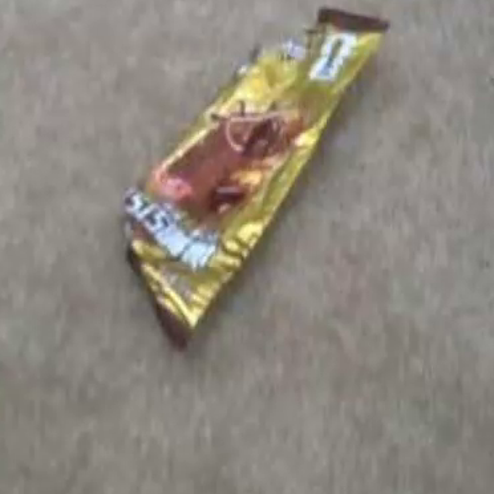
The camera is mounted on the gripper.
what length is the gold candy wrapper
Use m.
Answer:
0.195 m.
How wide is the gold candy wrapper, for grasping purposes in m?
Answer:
0.067 m.
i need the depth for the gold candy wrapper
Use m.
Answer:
0.344 m.
